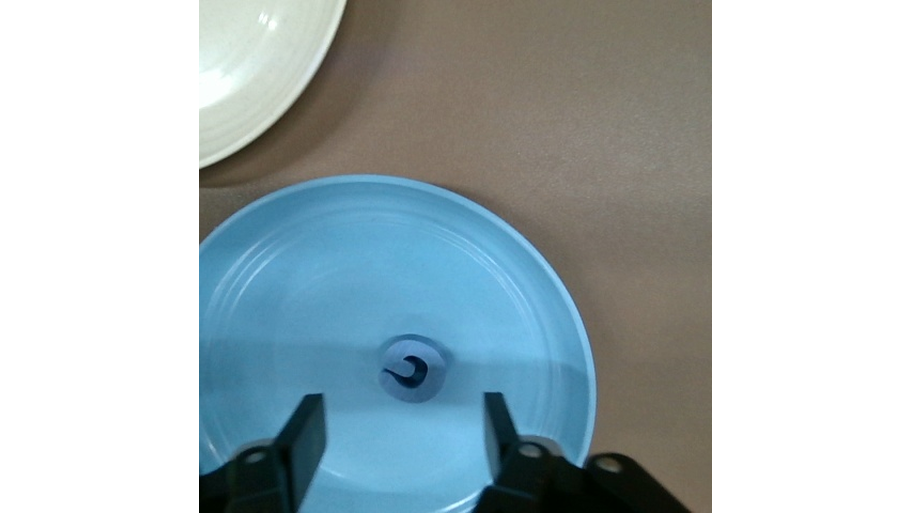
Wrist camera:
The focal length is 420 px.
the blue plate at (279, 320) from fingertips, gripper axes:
0.060 m left; 0.026 m up; 0.034 m forward
